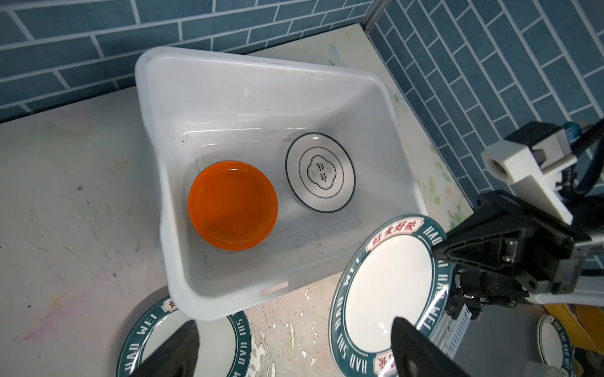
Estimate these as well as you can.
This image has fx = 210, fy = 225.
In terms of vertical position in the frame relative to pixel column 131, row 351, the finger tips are further up.
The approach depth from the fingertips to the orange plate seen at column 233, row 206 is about 28 cm.
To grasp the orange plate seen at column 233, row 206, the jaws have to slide left.
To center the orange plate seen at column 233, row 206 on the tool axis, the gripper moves 10 cm to the left and 8 cm down.
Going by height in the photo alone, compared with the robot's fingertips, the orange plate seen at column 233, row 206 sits higher.
